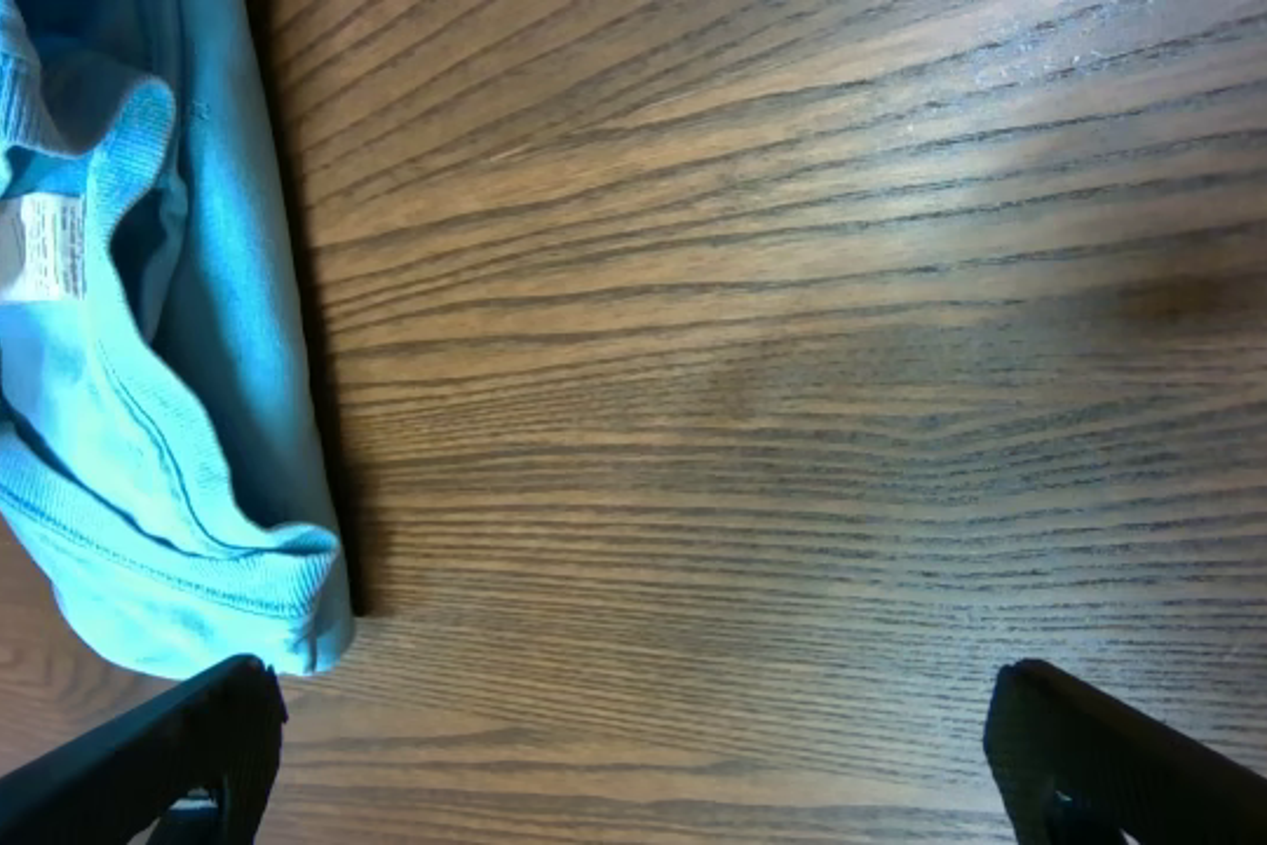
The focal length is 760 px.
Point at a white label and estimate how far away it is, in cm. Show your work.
Pixel: (12, 261)
Edge pixels: (2, 202), (11, 300)
Span in pixels = √((11 − 2)² + (300 − 202)²) = 98 px
Actual span ≈ 2.4 cm
Depth = focal length × actual span ÷ span in pixels = 760 × 2.4 ÷ 98 = 18.6 cm
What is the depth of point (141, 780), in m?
0.069
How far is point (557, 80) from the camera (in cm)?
17.0
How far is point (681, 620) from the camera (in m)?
0.197
